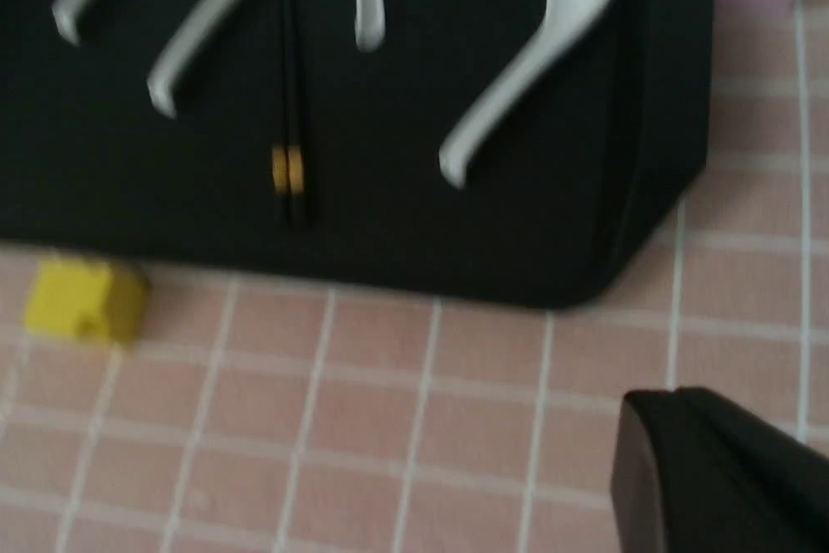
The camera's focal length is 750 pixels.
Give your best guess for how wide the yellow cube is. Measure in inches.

2.1

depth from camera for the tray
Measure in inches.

16.2

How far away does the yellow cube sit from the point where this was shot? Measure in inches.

13.6

